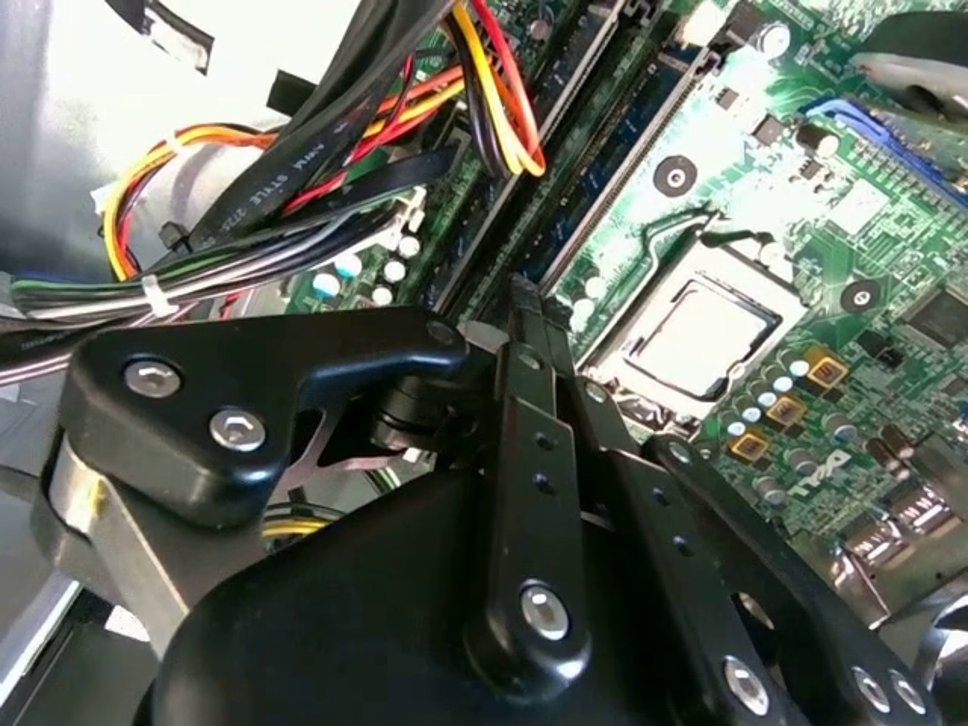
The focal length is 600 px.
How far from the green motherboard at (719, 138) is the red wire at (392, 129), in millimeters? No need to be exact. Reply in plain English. The 3D distance between the red wire at (392, 129) and the green motherboard at (719, 138) comes to 95 millimeters.
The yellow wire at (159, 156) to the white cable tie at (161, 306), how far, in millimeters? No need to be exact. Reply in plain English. From the yellow wire at (159, 156) to the white cable tie at (161, 306) it is 69 millimeters.
